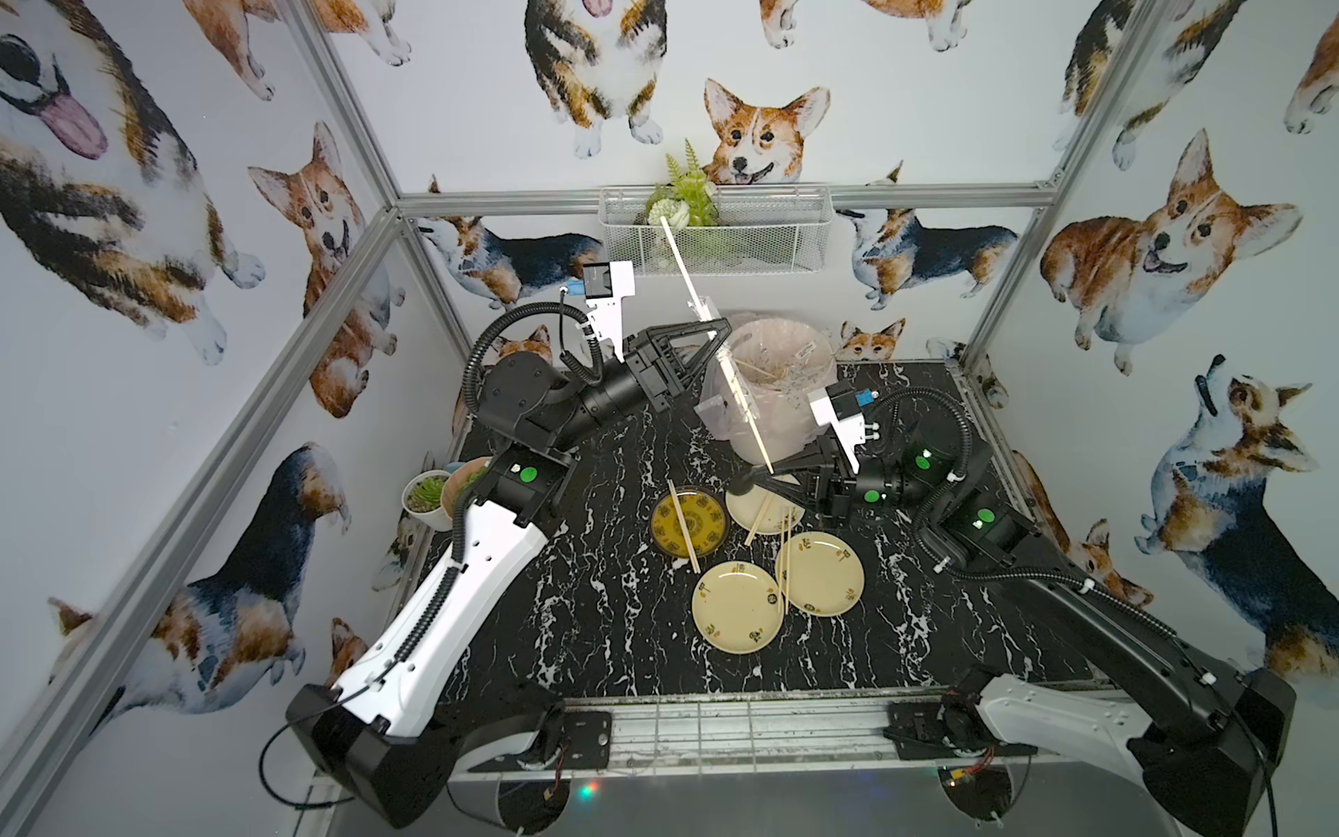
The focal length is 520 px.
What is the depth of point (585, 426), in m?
0.497
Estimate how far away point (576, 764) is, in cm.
73.3
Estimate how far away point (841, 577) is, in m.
0.907
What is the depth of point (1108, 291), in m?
0.872
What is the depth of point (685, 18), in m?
0.763
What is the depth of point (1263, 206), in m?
0.634
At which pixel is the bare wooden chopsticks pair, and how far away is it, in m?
(692, 551), 0.920 m
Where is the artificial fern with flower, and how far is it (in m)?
(687, 198), 0.844 m
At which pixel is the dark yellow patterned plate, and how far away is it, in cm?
(707, 519), 98.3 cm
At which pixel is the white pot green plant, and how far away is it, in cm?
(422, 496), 89.1 cm
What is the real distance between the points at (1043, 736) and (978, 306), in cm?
87.0
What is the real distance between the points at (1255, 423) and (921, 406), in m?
0.562
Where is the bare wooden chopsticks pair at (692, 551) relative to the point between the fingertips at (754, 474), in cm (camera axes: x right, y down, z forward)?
-7.7, 17.6, 33.7
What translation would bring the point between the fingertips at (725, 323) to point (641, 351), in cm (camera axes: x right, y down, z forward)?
-7.7, 3.2, -4.9
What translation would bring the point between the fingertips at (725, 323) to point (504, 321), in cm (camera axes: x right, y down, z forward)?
-18.2, 1.4, -9.2
